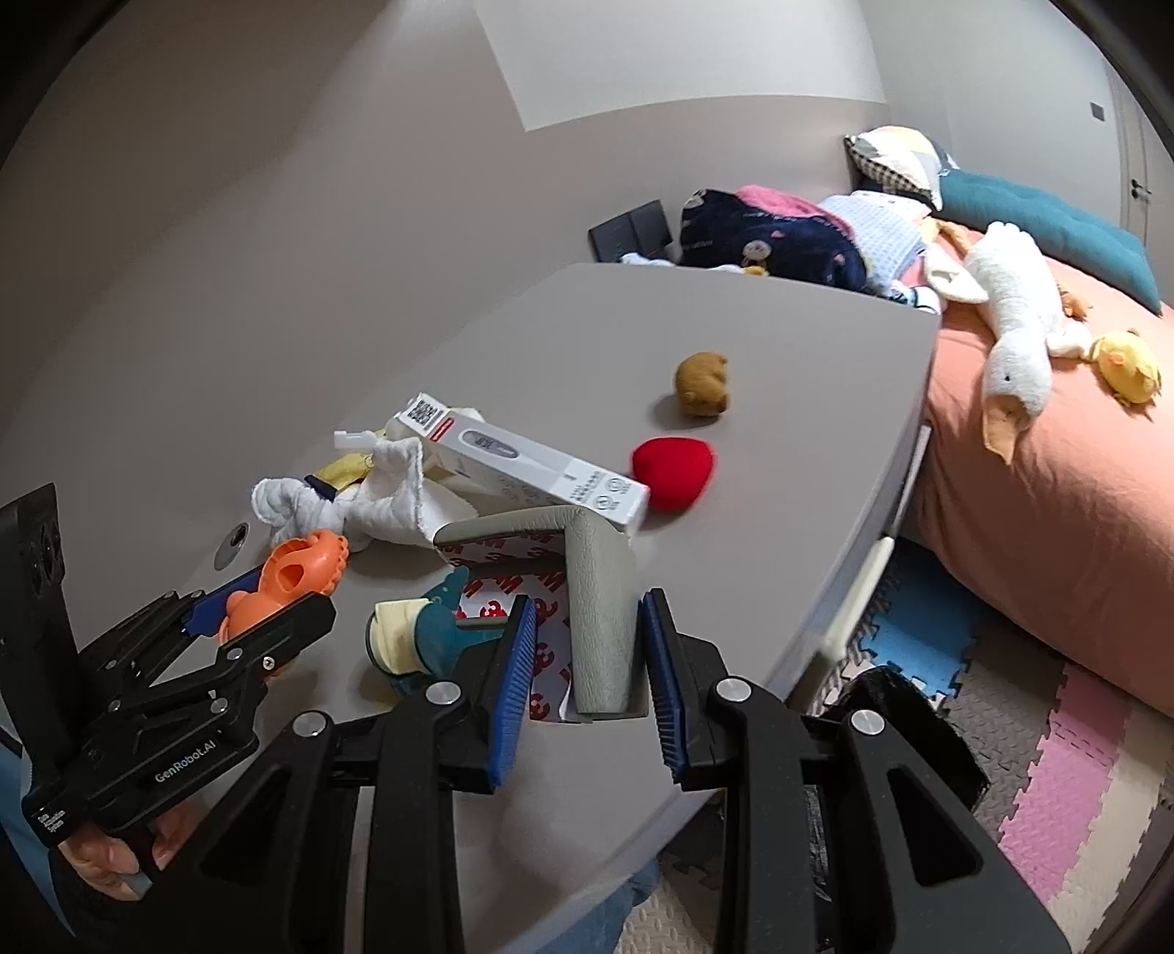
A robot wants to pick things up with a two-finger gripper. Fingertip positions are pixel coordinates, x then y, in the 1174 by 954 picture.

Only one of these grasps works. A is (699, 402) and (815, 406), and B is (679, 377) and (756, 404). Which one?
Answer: B

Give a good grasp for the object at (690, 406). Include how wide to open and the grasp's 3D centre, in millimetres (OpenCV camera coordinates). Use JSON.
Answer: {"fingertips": [[661, 402], [745, 390]], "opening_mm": 58, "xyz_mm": [77, -66, 291]}

